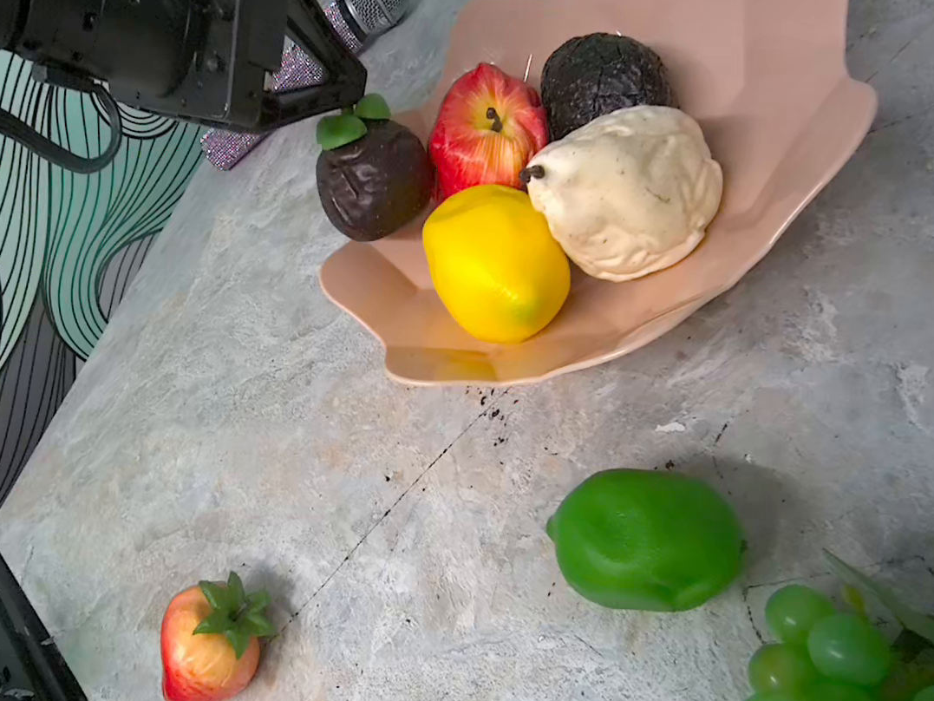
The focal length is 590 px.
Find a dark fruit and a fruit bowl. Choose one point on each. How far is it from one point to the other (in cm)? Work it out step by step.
Dark fruit: at (371, 178), depth ≈ 29.6 cm
Fruit bowl: at (780, 43), depth ≈ 25.0 cm
Difference in the image plane ≈ 18.0 cm
Depth difference = 29.6 − 25.0 = 4.6 cm
Straight-line distance = √(difference in the image plane² + depth difference²) = √(18.0² + 4.6²) = 18.6 cm
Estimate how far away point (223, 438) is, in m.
0.43
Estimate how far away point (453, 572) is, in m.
0.28
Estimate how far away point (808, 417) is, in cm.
22.6
